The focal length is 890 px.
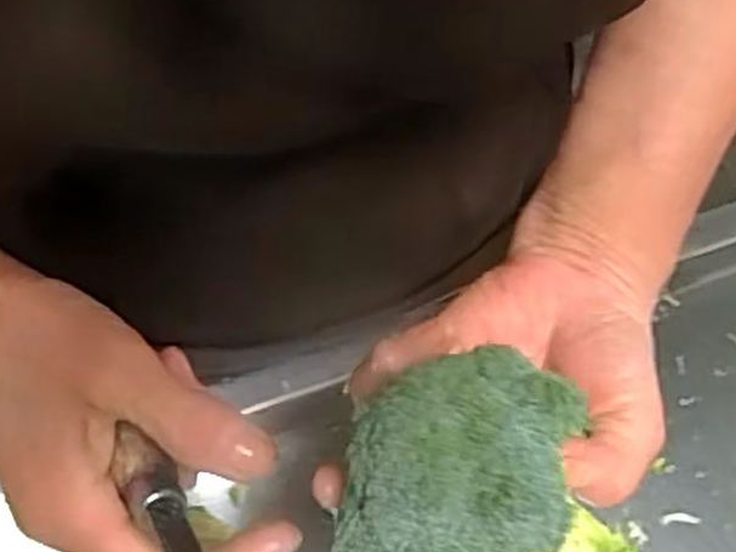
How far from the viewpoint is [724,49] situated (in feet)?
1.18

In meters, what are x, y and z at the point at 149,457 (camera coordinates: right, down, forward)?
(-0.071, 0.058, 0.286)

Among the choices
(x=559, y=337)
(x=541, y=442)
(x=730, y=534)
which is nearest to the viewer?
(x=541, y=442)

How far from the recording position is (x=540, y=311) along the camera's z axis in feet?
1.16

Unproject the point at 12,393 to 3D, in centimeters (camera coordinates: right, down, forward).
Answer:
(-11.1, 3.6, 27.1)

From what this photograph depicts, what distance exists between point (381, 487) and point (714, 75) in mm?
214

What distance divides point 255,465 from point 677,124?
0.700ft

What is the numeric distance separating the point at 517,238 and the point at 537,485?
149 mm

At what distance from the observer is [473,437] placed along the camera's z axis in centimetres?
25.2

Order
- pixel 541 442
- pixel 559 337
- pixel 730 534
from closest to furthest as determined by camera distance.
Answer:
pixel 541 442
pixel 559 337
pixel 730 534

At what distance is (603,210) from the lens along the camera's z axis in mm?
359

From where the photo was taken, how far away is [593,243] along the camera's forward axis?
14.07 inches

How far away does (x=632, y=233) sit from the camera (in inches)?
14.13

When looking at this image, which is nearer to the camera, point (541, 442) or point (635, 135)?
point (541, 442)

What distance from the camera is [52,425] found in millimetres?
269

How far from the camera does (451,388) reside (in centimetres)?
26.4

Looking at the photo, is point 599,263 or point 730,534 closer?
point 599,263

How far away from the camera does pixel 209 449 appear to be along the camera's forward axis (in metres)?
0.27

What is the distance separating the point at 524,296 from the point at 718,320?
0.726 feet

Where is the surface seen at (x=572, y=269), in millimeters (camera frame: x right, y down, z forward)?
(78, -3, 358)

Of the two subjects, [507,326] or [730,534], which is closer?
[507,326]

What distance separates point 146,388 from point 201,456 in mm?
27

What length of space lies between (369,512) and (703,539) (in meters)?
0.26
